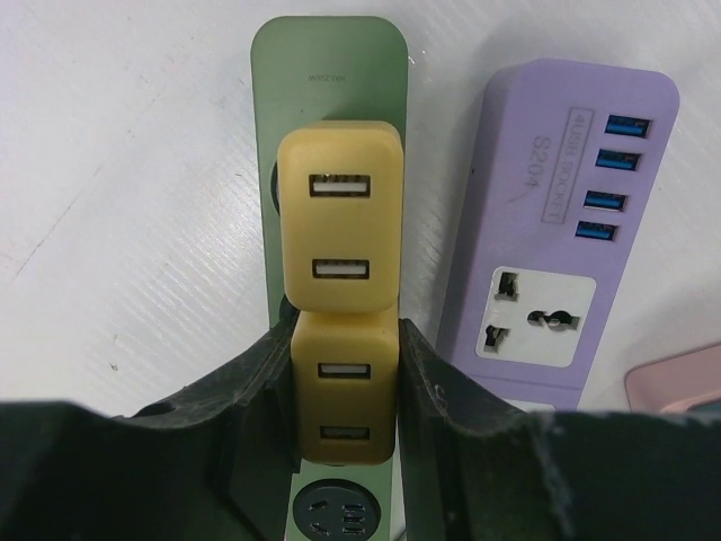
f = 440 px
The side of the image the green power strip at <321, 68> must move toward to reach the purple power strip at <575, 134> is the right.
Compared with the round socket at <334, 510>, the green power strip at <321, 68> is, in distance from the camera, closer.
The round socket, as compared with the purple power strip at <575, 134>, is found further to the left in the image.
